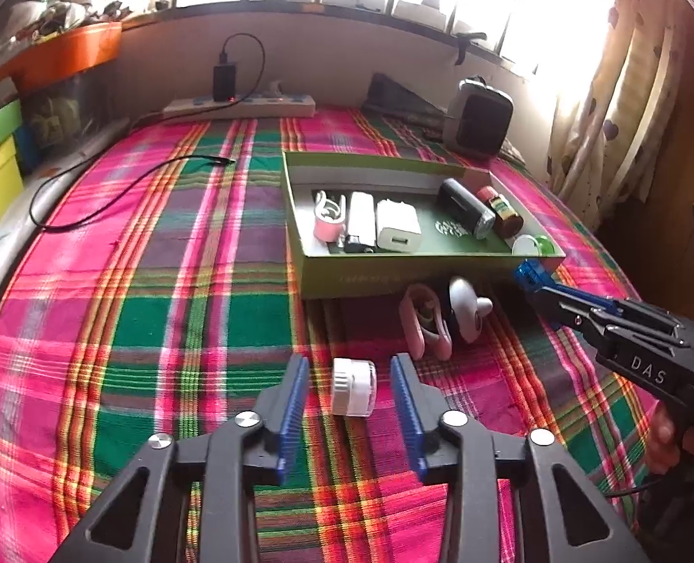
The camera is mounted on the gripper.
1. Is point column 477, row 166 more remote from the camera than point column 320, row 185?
yes
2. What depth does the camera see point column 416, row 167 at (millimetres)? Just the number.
288
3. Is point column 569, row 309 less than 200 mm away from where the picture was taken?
yes
